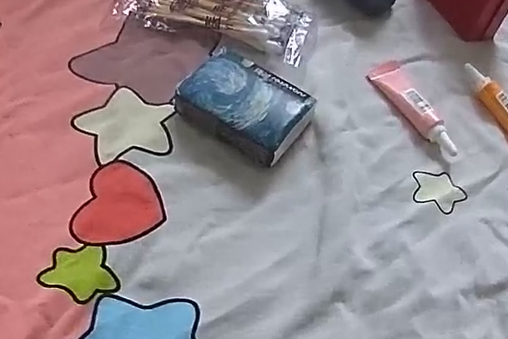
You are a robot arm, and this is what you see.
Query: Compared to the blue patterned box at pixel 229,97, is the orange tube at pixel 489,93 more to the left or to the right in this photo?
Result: right
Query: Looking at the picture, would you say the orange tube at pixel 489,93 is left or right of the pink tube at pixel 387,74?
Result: right
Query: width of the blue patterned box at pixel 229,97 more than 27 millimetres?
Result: yes
